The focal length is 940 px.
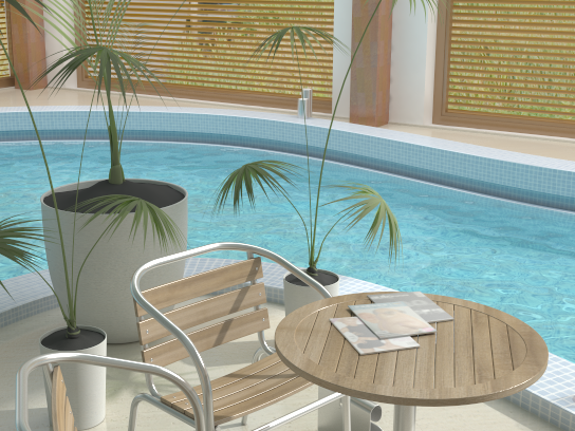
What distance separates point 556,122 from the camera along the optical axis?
9.09m

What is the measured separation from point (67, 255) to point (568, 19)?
6533 millimetres

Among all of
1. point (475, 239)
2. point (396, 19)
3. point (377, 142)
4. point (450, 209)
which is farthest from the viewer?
point (396, 19)

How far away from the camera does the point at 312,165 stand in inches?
353

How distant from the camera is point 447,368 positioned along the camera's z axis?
90.7 inches

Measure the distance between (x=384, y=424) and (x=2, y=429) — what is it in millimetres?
1414

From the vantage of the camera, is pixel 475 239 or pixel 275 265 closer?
pixel 275 265

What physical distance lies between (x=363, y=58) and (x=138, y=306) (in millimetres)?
6840

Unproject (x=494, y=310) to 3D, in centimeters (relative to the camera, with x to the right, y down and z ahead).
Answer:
(58, 27, 268)

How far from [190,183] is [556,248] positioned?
3.25 meters

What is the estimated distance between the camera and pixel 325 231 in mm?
6834

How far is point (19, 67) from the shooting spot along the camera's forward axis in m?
12.0

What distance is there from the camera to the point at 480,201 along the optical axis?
772 cm

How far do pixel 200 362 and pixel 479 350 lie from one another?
78 centimetres

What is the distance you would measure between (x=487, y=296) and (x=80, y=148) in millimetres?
5425

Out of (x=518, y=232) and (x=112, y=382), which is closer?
(x=112, y=382)

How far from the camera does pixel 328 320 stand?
2589 millimetres

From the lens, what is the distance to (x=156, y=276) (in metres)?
4.06

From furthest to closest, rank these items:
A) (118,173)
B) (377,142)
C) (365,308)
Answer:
(377,142), (118,173), (365,308)

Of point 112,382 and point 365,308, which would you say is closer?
point 365,308

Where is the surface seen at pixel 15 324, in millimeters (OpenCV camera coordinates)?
(-1291, 519, 4394)

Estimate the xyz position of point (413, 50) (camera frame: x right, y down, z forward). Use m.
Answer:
(1.25, -1.65, 9.39)

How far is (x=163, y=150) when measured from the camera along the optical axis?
31.6 feet
